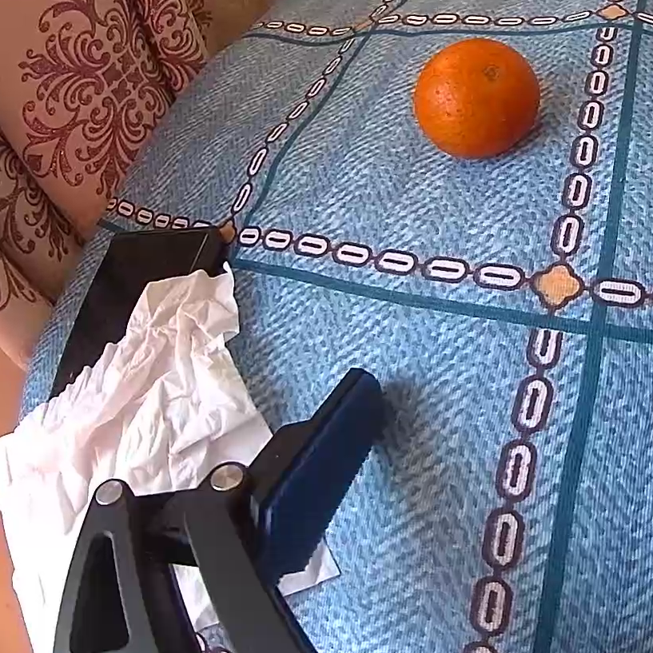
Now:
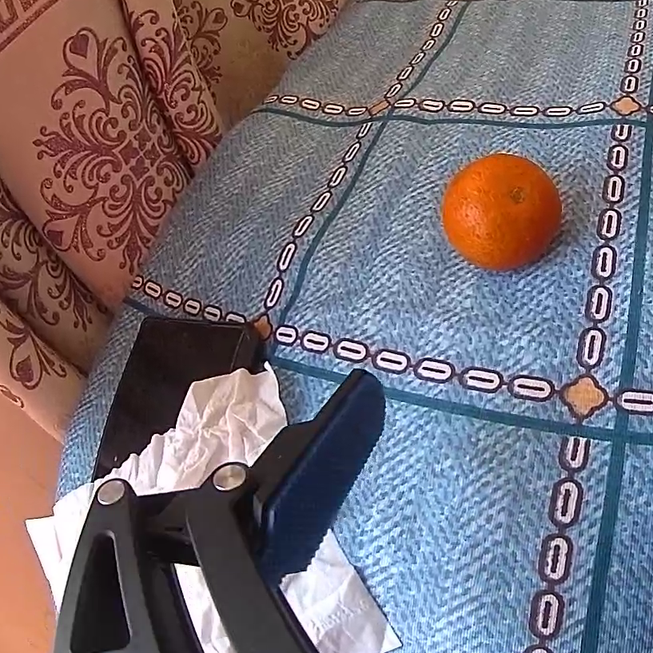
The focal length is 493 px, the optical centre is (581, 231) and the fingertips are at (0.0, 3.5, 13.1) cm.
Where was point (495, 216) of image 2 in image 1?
[467, 92]
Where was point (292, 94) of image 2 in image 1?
[278, 20]
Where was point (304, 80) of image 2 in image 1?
[290, 7]
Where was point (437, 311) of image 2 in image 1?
[404, 202]
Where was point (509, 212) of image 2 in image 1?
[483, 90]
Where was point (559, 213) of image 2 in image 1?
[537, 103]
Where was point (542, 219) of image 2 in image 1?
[518, 102]
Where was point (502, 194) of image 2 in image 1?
[475, 71]
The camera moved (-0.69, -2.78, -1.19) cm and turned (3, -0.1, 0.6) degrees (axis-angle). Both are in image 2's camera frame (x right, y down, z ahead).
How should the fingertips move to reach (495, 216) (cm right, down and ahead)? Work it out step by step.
Match in image 1: (467, 92)
Lens distortion: small
Without the rotation = (467, 92) rotated by (-3, 0.1, -0.6) degrees = (468, 121)
Parallax in y = 121 − 216 = -95 px
Pixels from centre = 121 − 231 = -110 px
Depth = (focal length × move down − pixels from centre × move ahead) ÷ parallax = (493 × (-2.78) − (-110) × (-1.19)) ÷ (-95) = (-1370.54 − 130.9) ÷ (-95) = -1501.44 ÷ (-95) = 15.8 cm
Right of the camera = (x − centre x) × depth ÷ focal length = (495 − 581) × 15.8 ÷ 493 = -2.8 cm
Down from the camera = (y − centre y) × depth ÷ focal length = (216 − 231) × 15.8 ÷ 493 = -0.5 cm
Offset = (right, down, depth) − fingertips = (-2.8, -0.5, 15.8) − (0.0, 3.5, 13.1) = (-2.8, -4.0, 2.7) cm
Between the fingers? no
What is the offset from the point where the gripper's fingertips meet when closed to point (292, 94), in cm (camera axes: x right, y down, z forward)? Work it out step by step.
Match in image 1: (278, 20)
Lens distortion: too large to triangulate
Depth ≈ 24.2 cm
Right of the camera ≈ -16.7 cm
Down from the camera ≈ -7.9 cm
Offset = (right, down, depth) − fingertips = (-16.7, -7.9, 24.2) − (0.0, 3.5, 13.1) = (-16.7, -11.4, 11.1) cm
Between the fingers? no
